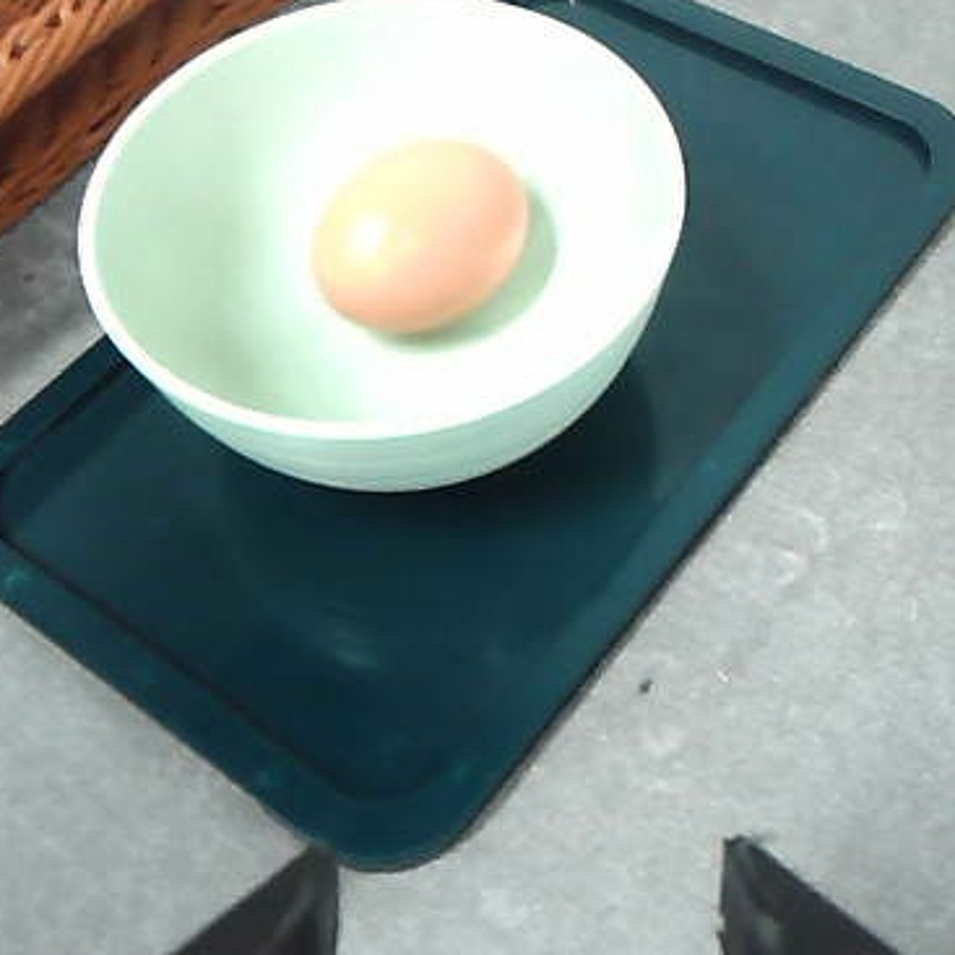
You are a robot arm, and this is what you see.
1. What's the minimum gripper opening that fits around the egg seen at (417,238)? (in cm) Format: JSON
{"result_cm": 5.4}
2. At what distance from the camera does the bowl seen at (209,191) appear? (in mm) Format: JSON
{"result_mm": 289}
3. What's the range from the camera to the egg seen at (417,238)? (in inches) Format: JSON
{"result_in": 11.1}
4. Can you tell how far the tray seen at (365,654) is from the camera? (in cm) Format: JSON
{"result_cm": 27.6}
